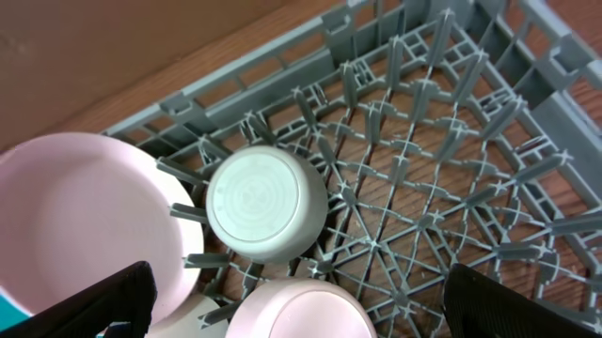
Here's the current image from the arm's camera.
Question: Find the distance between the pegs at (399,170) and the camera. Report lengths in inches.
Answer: Roughly 10.9 inches.

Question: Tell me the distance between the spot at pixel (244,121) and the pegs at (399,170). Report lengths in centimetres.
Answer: Around 19.4 centimetres.

